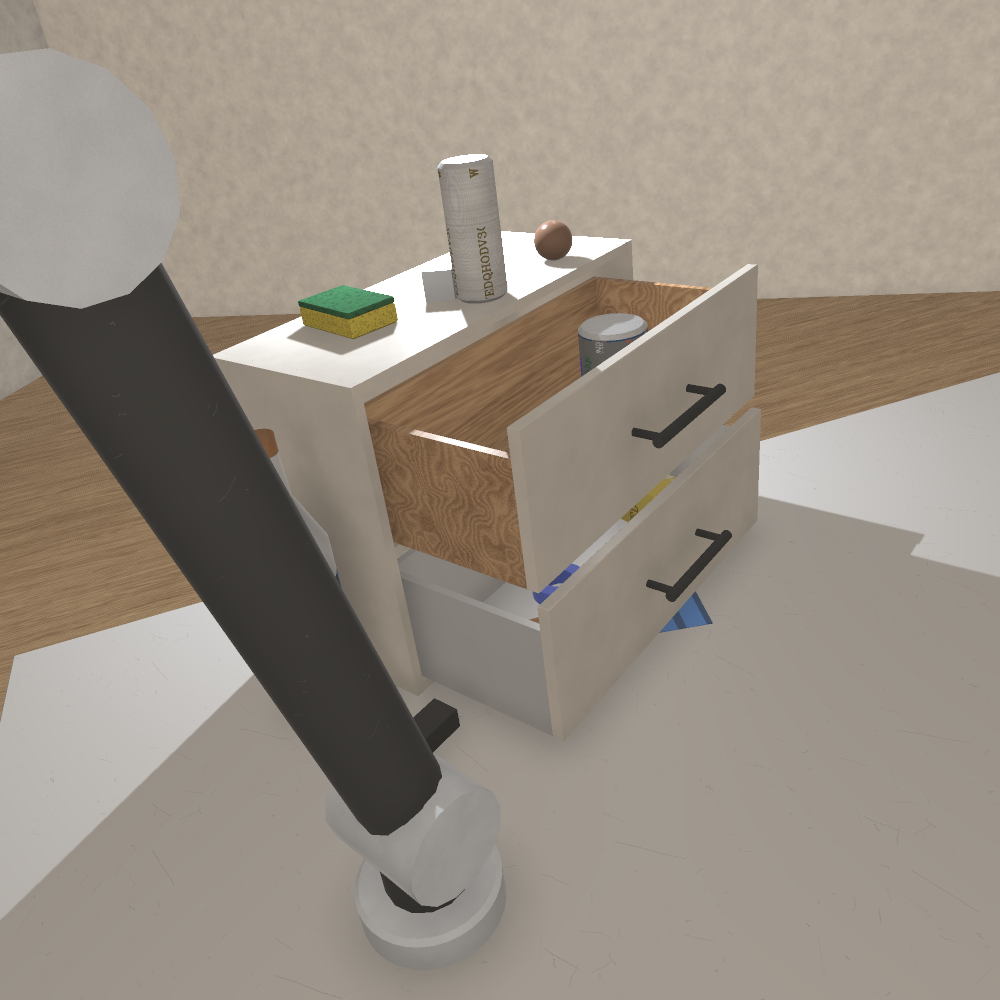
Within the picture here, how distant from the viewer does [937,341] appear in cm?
331.2

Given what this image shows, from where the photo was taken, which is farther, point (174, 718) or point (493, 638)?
point (174, 718)

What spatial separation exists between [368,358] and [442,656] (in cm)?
29.8

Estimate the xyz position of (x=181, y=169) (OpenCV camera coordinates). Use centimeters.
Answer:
(-156.8, -162.8, 433.9)

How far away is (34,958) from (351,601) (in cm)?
39.0

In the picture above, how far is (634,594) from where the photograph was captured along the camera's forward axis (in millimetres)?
851

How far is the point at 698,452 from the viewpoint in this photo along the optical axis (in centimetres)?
107.4

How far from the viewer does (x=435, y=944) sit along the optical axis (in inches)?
24.70

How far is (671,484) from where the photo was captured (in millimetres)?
881

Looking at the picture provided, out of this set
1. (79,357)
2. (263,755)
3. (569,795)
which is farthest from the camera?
(263,755)

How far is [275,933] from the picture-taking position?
68.5 cm

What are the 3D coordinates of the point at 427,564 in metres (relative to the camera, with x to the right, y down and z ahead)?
(-0.074, 0.066, 0.904)

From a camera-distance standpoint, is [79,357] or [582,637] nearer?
[79,357]

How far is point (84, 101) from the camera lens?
0.312 m

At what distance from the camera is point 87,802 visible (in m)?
0.827

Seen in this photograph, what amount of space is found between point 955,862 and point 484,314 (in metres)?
0.609

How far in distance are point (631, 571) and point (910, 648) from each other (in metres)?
0.296
